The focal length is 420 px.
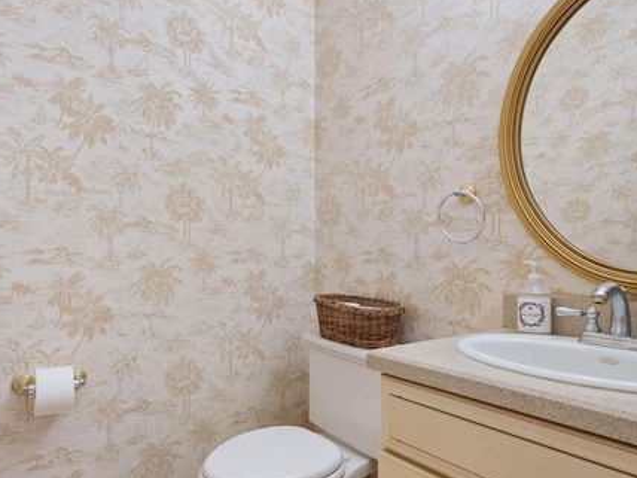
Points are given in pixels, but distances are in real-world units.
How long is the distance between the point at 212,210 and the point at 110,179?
383 mm

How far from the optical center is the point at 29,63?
1207 mm

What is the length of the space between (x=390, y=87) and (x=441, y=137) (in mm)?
312

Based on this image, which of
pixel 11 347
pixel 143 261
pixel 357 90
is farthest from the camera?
pixel 357 90

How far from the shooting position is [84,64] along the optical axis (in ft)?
4.28

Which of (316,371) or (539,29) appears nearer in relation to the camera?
(539,29)

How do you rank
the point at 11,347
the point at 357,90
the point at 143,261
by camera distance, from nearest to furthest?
the point at 11,347
the point at 143,261
the point at 357,90

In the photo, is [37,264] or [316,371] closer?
[37,264]

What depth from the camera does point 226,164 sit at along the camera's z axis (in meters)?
1.62

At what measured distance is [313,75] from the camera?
1.93m

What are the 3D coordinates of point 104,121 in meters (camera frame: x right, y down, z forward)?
(-0.73, -0.40, 1.34)

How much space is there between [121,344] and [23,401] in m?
0.33

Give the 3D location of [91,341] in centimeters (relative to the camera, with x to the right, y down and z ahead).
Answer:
(-76, 34, 129)

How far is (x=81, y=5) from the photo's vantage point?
1.31 m

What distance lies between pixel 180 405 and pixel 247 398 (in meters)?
0.28

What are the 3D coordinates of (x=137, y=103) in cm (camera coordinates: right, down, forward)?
(-64, -48, 141)

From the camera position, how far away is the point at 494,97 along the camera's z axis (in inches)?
52.2

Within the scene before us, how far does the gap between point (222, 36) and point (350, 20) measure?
0.53m

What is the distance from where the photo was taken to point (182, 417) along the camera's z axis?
4.82 ft

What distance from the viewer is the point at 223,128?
5.31 ft

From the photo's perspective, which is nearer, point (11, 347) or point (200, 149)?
point (11, 347)

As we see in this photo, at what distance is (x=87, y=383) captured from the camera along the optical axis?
127 cm

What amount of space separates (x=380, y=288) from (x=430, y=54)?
0.83 m
